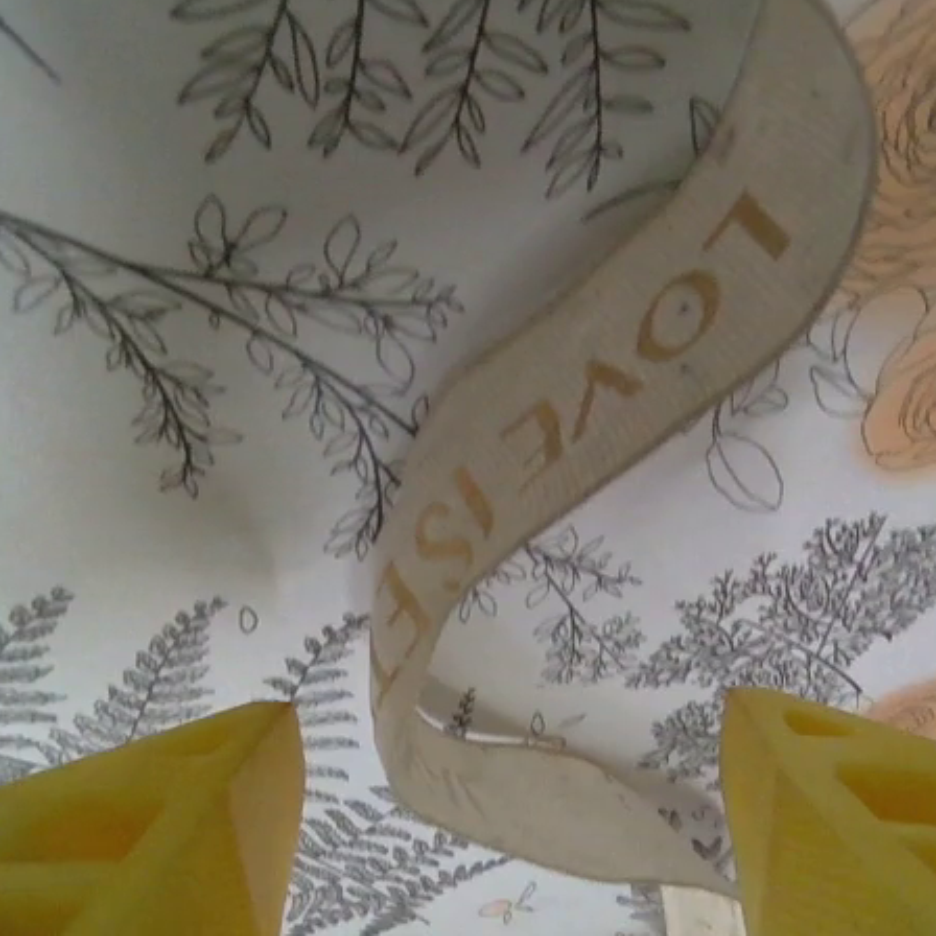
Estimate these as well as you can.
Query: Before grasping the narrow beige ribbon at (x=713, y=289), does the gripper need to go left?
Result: no
